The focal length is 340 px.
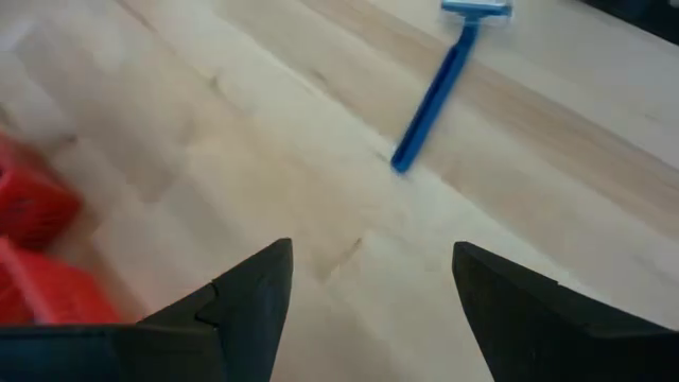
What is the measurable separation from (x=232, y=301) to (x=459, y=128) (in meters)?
0.177

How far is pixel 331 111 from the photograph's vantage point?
0.223m

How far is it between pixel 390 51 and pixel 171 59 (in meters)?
0.165

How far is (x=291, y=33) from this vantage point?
9.62 inches

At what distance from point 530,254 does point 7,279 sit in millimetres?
293

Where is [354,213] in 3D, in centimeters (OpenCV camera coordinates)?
(0.7, 1.2, 20.4)

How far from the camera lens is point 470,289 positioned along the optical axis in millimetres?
94

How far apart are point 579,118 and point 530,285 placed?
16.7 centimetres

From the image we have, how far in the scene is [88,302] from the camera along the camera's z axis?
0.196 m

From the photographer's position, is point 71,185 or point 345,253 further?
point 71,185

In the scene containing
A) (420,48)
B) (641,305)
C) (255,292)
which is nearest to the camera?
(255,292)

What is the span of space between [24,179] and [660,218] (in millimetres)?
352

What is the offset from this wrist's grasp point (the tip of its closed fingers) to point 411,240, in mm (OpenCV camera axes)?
(29, 7, 84)

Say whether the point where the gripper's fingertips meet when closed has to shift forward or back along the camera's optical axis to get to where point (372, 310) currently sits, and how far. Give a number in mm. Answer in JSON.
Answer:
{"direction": "forward", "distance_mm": 79}

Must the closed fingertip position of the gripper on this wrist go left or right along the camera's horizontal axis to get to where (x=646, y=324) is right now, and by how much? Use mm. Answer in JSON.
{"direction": "right", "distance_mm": 43}

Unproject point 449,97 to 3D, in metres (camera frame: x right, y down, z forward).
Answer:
(0.066, -0.060, 0.212)

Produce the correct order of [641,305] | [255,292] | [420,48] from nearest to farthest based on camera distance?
[255,292] < [641,305] < [420,48]

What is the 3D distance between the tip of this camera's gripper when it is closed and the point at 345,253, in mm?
91

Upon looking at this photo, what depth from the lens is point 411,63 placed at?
0.726 feet

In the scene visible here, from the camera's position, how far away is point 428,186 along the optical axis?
200mm

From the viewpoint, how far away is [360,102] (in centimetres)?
22.1

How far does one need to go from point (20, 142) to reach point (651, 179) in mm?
426

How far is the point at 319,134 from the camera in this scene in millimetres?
220

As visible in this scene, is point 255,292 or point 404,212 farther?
point 404,212

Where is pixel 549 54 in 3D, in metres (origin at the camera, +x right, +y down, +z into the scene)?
(0.126, -0.085, 0.208)

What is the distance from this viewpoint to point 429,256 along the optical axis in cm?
19.0
